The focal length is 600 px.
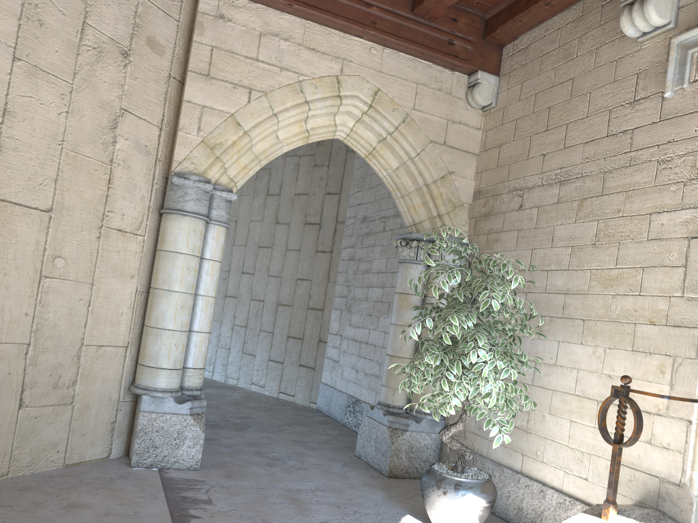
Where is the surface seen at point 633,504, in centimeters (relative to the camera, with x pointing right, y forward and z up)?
(132, 279, -100)

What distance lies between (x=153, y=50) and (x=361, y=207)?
10.4 feet

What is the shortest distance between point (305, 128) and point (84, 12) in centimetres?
150

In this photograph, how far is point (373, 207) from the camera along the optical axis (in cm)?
611

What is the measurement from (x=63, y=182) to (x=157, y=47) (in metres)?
1.06

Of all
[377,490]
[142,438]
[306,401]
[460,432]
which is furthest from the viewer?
[306,401]

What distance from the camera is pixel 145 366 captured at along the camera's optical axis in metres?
3.58

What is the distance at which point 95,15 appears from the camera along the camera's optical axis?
3.20 m

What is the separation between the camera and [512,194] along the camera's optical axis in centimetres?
401

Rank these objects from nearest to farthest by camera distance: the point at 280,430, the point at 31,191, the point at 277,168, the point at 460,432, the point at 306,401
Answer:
the point at 31,191 → the point at 460,432 → the point at 280,430 → the point at 306,401 → the point at 277,168

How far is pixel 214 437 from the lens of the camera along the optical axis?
459 centimetres

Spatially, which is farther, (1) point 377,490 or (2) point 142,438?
(1) point 377,490

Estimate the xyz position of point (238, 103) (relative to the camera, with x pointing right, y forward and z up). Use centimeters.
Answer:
(-69, 379, 117)

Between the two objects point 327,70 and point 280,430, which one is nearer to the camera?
point 327,70

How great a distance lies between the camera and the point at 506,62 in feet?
14.2

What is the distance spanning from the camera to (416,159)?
4.27 metres

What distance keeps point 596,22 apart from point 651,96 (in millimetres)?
742

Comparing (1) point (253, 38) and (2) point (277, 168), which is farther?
(2) point (277, 168)

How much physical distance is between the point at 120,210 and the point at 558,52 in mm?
2856

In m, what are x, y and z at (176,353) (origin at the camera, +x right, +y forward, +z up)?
(-1.04, 3.62, -0.38)

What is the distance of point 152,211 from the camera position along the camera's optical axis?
3719 mm

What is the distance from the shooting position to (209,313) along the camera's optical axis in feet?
12.7

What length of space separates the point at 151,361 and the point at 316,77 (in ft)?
6.88
